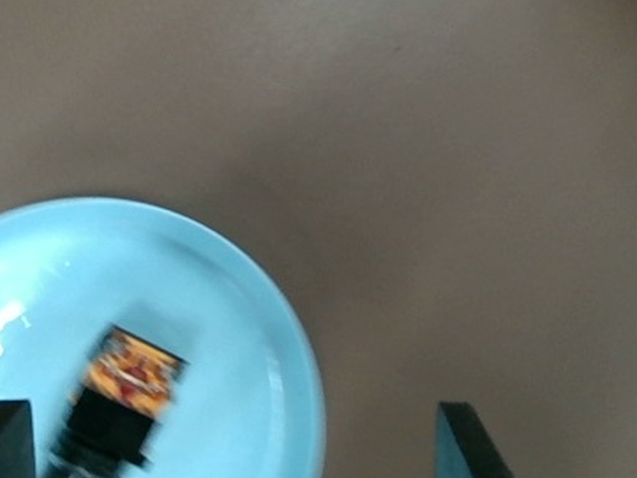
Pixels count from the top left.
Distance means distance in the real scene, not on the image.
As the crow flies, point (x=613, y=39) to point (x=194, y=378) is 283mm.
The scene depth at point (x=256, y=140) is 311mm.
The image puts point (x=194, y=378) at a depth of 294mm.
